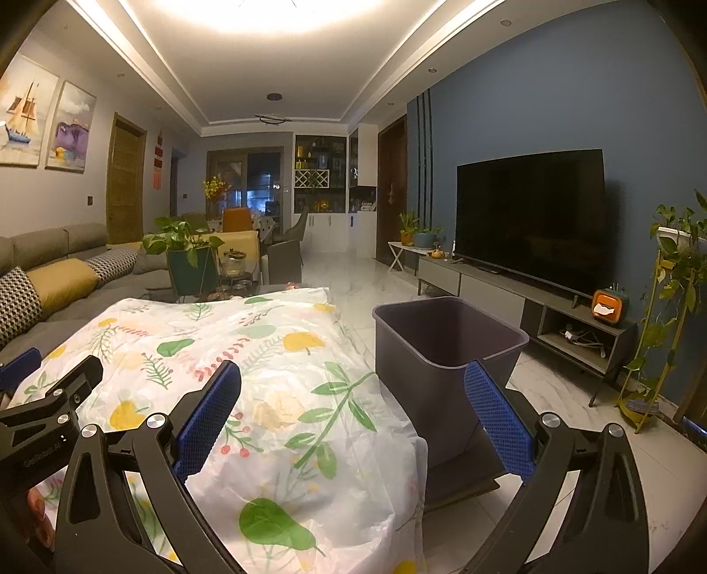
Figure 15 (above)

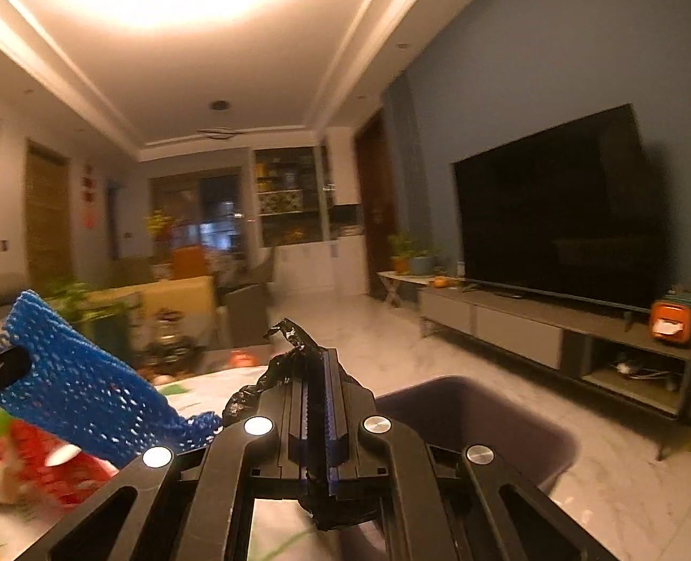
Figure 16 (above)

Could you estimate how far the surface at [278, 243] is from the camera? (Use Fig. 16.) Somewhere near 504 centimeters.
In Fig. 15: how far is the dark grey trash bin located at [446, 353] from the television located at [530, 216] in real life About 146 centimeters apart.
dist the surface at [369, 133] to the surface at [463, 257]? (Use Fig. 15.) They're about 329 centimeters apart.
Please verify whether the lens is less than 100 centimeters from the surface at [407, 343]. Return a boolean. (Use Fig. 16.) False
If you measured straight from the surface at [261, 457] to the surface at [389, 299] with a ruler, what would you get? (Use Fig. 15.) approx 236 centimeters
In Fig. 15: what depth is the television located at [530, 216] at 150 centimeters.
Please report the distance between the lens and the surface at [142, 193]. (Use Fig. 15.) About 272 centimeters from the camera.
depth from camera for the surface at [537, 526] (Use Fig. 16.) 5 centimeters or so.
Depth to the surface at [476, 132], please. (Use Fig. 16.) Its depth is about 205 centimeters.
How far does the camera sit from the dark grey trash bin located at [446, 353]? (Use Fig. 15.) The dark grey trash bin located at [446, 353] sits about 60 centimeters away.
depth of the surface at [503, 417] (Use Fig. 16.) It's roughly 34 centimeters from the lens.
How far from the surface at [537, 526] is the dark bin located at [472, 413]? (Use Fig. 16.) roughly 39 centimeters
